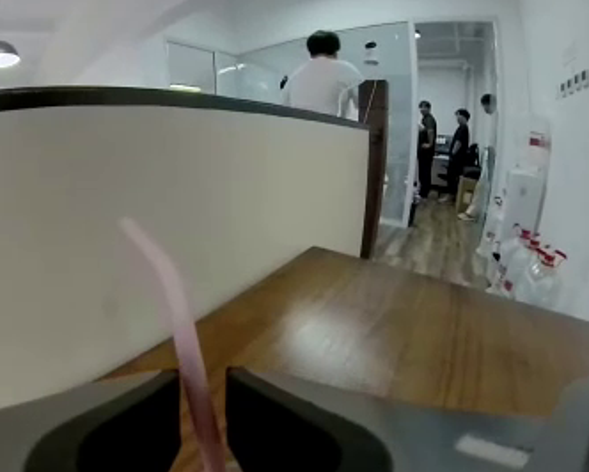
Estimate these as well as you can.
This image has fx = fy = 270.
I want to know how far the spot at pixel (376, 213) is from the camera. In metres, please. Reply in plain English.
The camera is 1.63 metres from the spot at pixel (376, 213).
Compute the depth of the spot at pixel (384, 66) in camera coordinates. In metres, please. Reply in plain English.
Looks like 2.99 metres.
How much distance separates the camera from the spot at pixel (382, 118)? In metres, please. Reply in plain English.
Somewhere near 1.43 metres.
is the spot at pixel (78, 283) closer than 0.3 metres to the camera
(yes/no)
Yes.
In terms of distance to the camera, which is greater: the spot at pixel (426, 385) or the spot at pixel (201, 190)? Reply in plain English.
The spot at pixel (201, 190), by depth.
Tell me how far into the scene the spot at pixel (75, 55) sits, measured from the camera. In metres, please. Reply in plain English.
The camera is 2.60 metres from the spot at pixel (75, 55).
